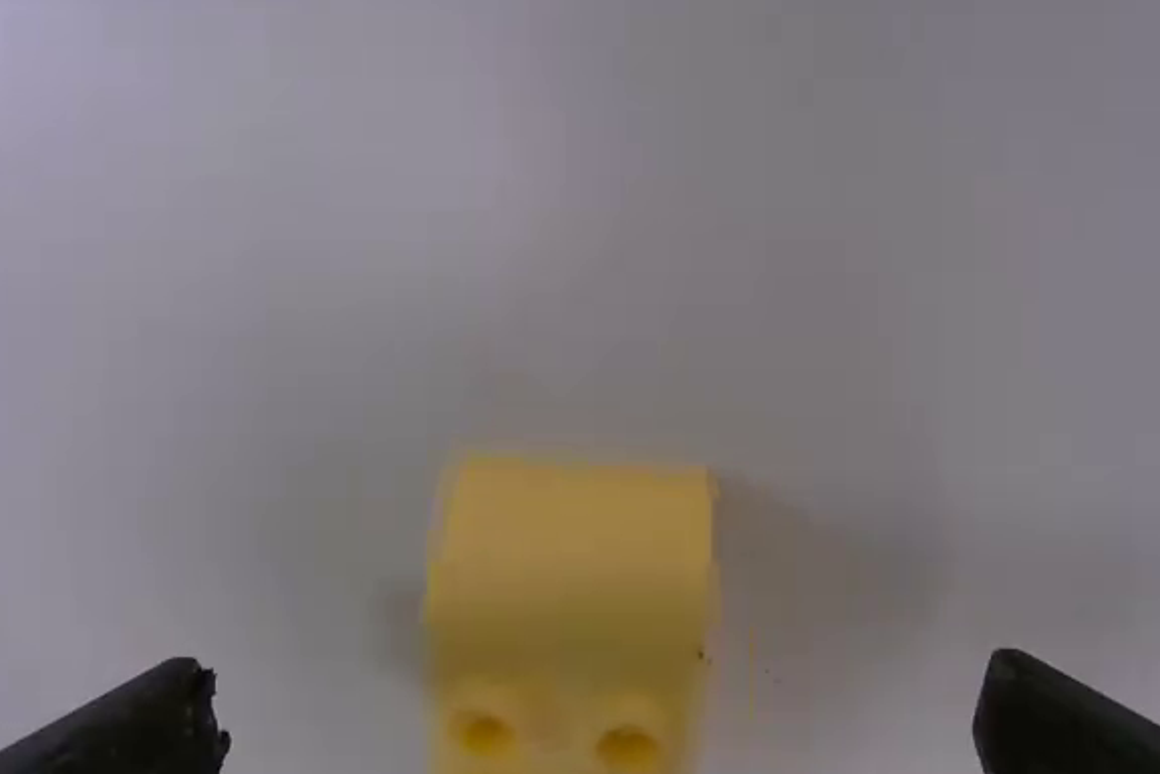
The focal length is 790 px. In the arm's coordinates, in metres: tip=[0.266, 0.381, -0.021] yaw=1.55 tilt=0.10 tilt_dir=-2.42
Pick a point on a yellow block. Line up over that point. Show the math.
Yellow block: at (570, 623)
Going straight down, the gripper lands at: (596, 700)
Offset right in the image ≈ -0.001 m
Offset up in the image ≈ 0.016 m
Image right, in the arm's axes = (cos(yaw), sin(yaw)) = (cos(1.55), sin(1.55)) = (0.021, 1.000)
Image up, in the arm's axes = (-sin(yaw), cos(yaw)) = (-1.000, 0.021)
Move = offset right * image right + offset up * image up = -0.001 * (0.021, 1.000) + 0.016 * (-1.000, 0.021) = (-0.016, -0.001) m
Target = tip + move = (0.266, 0.381) + (-0.016, -0.001) = (0.250, 0.380) m
Distance to move = sqrt((-0.016)^2 + (-0.001)^2) = 0.016 m
Lined up to begin with (within 0.02 m)? 0.016 < 0.02, so yes
